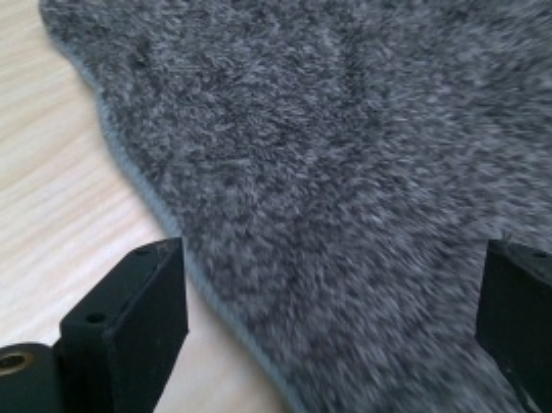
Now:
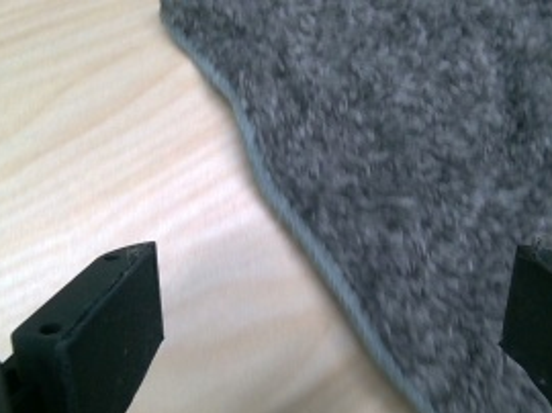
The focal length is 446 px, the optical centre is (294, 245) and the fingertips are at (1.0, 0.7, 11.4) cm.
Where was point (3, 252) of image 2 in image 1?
out of view
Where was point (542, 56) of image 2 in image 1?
[374, 33]
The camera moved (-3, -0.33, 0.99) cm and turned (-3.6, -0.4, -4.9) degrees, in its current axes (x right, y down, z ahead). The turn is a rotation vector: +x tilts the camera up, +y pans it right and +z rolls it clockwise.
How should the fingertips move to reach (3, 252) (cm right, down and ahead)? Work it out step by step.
In image 1: out of view, so can't triangulate
Depth by eye ≈ 14.8 cm
Right of the camera = (x - centre x) * depth / focal length = (3 - 294) * 14.8 / 446 = -9.7 cm
Down from the camera = (y - centre y) * depth / focal length = (252 - 245) * 14.8 / 446 = 0.2 cm
From the fingertips = (right, down, depth) - fingertips = (-9.7, 0.2, 14.8) - (1.0, 0.7, 11.4) = (-10.7, -0.5, 3.4) cm
Between the fingers? no
